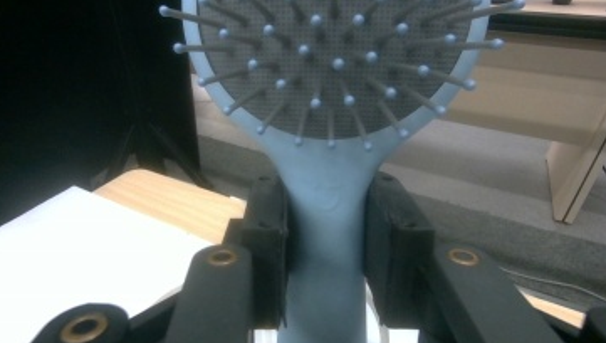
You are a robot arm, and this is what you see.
From this vantage point, how far off is the spot at pixel <588, 133> (meters)? Tell me briefly.
=> It's roughly 1.29 m from the lens.
Is the spot at pixel <437, 315> nearer the camera than the spot at pixel <531, 4>, or is it the reverse? Tell me briefly.
=> The closer one is the spot at pixel <437, 315>.
Compute the depth of the spot at pixel <474, 42> in camera coordinates. In meters, please. Tell me briefly.
=> Its depth is about 0.08 m.
Give me the range from the camera to the spot at pixel <185, 79>. In meters, please. Tell me briefly.
=> It's 1.41 m away.
is the spot at pixel <522, 279> further away than 0.5 m from cam
=> yes
